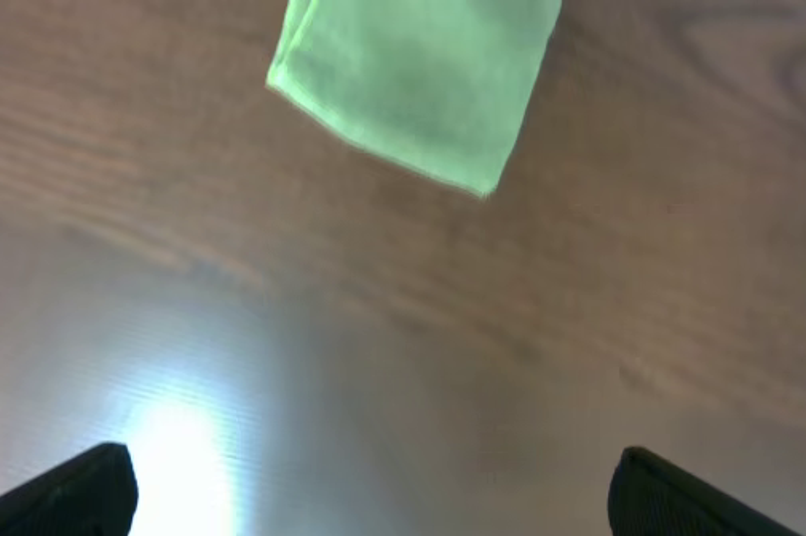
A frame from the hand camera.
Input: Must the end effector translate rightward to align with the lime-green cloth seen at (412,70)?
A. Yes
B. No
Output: A
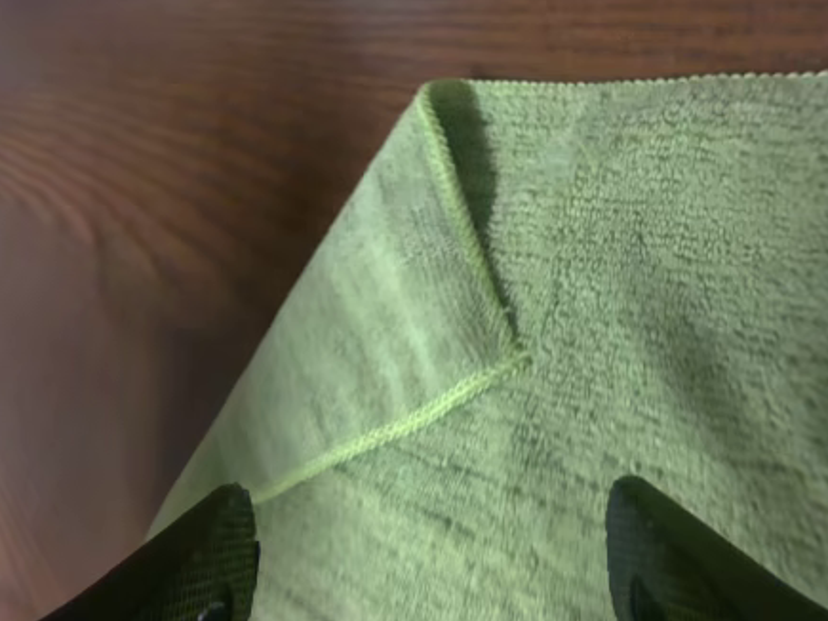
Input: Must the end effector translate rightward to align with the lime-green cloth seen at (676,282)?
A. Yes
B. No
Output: A
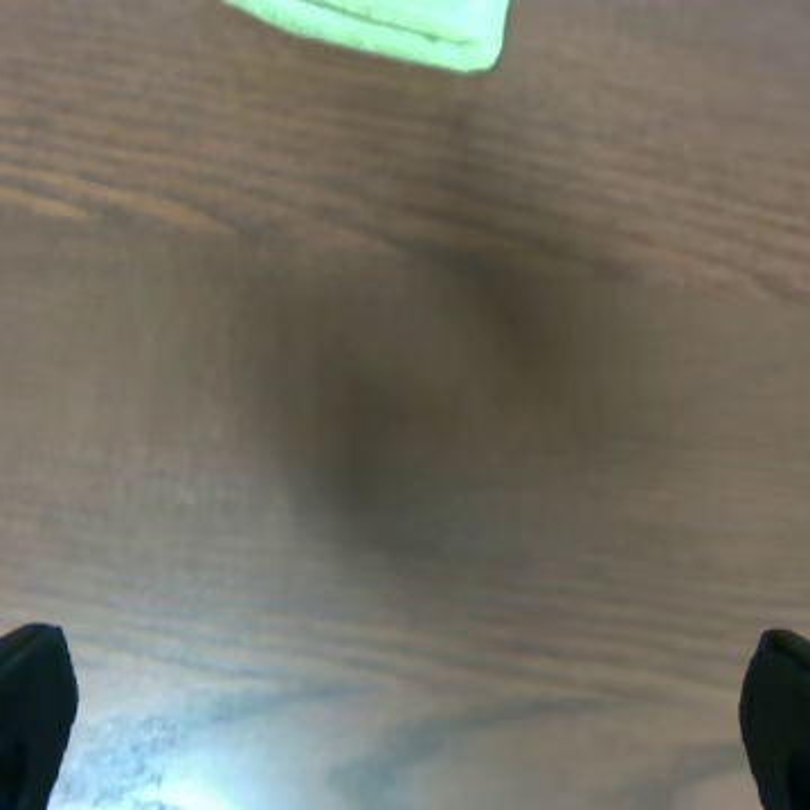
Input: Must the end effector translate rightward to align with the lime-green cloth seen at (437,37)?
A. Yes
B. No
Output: A
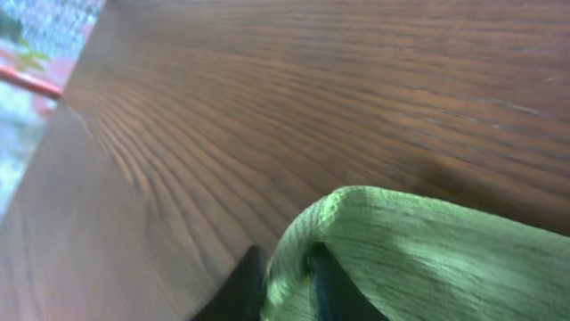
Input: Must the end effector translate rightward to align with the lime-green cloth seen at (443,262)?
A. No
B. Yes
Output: B
